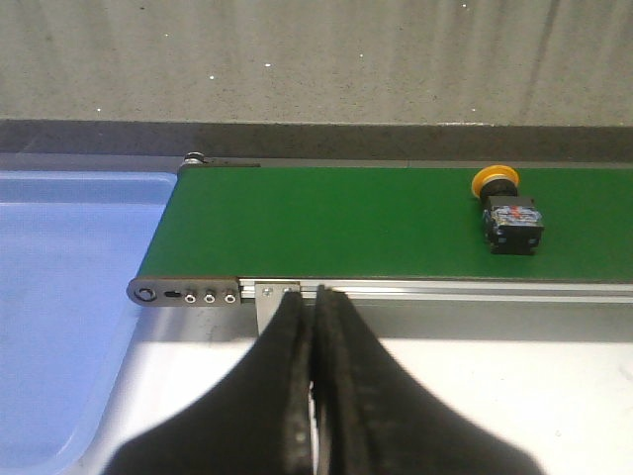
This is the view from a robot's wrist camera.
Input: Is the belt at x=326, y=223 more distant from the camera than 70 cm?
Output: No
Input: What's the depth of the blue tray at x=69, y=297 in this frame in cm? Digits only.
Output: 42.9
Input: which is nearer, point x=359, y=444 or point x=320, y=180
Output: point x=359, y=444
